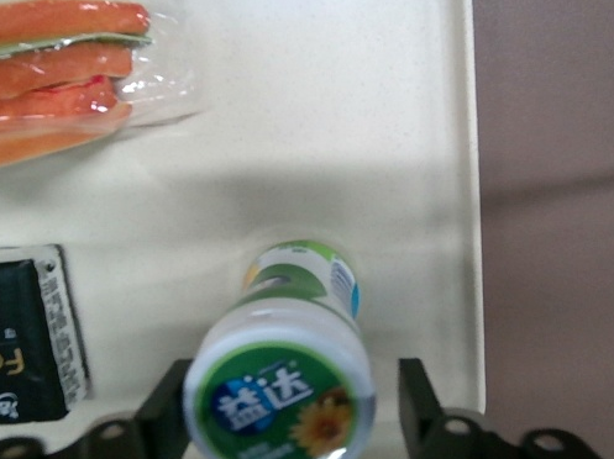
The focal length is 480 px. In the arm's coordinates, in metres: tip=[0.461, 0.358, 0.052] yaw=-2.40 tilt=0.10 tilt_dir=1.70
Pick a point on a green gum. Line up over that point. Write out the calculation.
Green gum: pixel (282, 410)
Going straight down, the gripper lands at: (301, 373)
Gap right in the image ≈ -0.002 m
Gap up in the image ≈ 0.004 m
Image right, in the arm's axes = (cos(yaw), sin(yaw)) = (cos(-2.40), sin(-2.40)) = (-0.737, -0.675)
Image up, in the arm's axes = (-sin(yaw), cos(yaw)) = (0.675, -0.737)
Move = gap right × image right + gap up × image up = -0.002 × (-0.737, -0.675) + 0.004 × (0.675, -0.737) = (0.004, -0.002) m
Target = tip + move = (0.461, 0.358) + (0.004, -0.002) = (0.465, 0.356) m
Length of the move = √(0.004² + (-0.002)²) = 0.004 m
Already lined up (within 0.02 m)? 0.004 < 0.02, so yes
